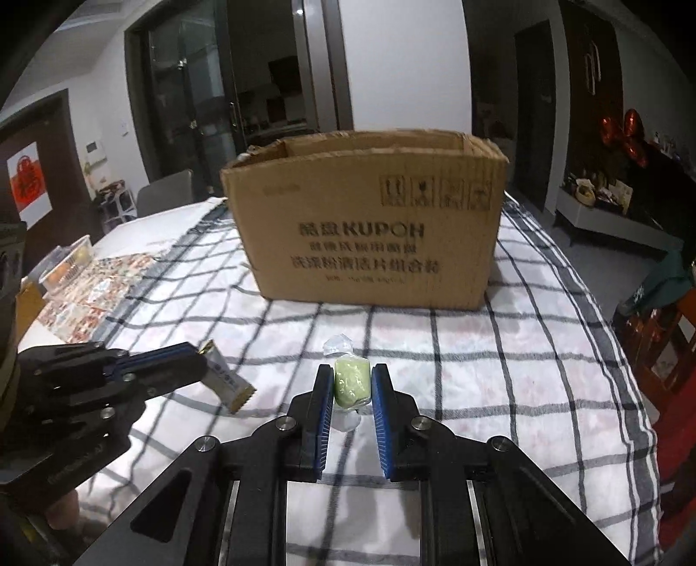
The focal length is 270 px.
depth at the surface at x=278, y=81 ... 260 cm.
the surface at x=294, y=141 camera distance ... 29 cm.
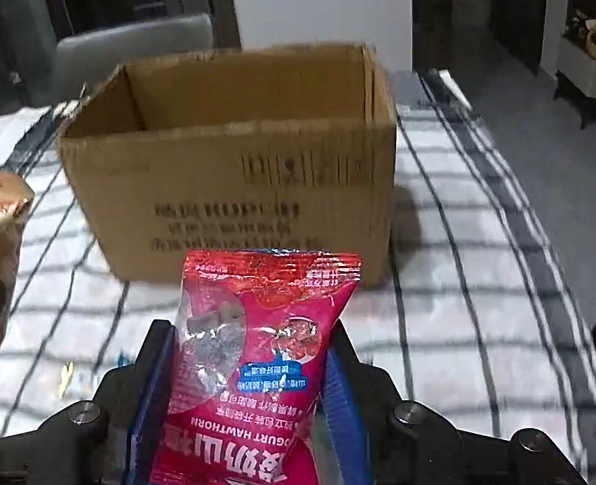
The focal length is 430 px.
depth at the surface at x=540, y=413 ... 25 cm.
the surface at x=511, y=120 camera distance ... 195 cm.
